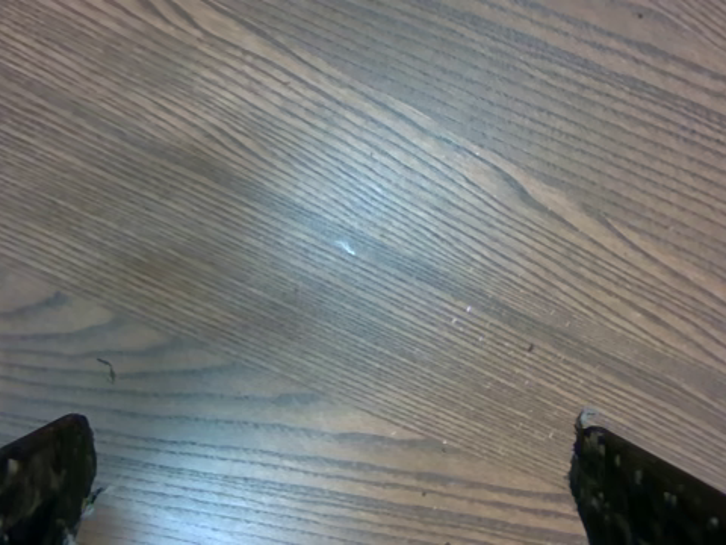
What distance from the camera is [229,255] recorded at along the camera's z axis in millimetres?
255

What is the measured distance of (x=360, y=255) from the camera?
270 millimetres

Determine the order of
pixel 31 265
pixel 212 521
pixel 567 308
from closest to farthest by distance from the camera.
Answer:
1. pixel 31 265
2. pixel 212 521
3. pixel 567 308

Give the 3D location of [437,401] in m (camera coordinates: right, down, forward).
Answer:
(0.043, 0.075, 0.289)

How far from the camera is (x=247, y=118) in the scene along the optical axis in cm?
25.0

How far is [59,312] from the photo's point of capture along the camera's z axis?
9.47 inches

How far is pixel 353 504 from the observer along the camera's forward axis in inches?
11.20

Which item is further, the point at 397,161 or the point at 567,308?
the point at 567,308

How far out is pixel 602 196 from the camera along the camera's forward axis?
0.297m

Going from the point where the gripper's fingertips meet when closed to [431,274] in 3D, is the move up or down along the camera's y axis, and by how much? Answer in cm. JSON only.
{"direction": "up", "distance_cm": 3.3}

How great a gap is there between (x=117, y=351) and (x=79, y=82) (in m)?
0.135

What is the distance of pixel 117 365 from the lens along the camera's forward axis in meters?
0.249

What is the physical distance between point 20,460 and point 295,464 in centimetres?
21.8

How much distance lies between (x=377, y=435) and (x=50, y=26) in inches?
10.61

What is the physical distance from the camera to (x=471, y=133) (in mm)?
276

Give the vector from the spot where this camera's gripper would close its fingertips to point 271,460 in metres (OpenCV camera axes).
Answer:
(-0.046, 0.071, 0.177)

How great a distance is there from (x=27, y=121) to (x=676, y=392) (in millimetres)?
404

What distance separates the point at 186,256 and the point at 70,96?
0.095 meters

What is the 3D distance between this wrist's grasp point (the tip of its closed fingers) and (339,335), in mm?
177

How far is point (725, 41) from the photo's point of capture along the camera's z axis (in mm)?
303

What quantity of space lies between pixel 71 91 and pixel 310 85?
4.62 inches

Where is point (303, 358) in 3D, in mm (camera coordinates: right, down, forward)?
(-33, 47, 269)

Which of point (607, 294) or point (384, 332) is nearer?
point (384, 332)

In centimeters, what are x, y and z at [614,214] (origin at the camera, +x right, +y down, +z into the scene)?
(15.0, -3.5, 30.0)

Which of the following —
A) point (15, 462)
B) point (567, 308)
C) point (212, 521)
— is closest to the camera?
point (15, 462)

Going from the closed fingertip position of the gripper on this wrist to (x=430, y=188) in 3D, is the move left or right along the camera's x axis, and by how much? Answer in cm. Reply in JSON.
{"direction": "right", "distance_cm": 4.2}

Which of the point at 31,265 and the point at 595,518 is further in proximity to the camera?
the point at 31,265
